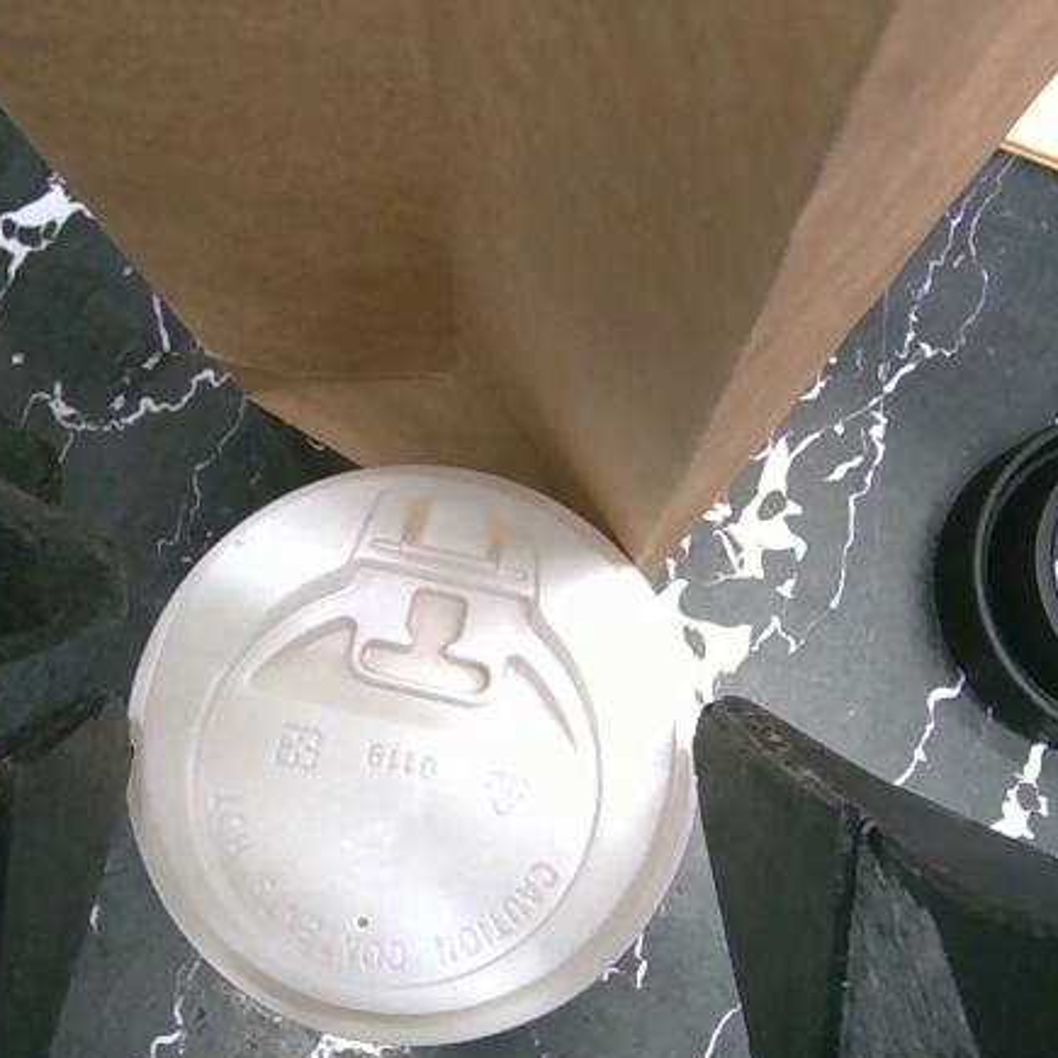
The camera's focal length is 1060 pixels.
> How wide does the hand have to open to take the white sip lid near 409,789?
0.078 metres.
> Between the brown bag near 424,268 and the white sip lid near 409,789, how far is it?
0.089 metres.
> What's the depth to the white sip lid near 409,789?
0.145 metres.
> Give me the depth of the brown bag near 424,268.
0.180 metres.
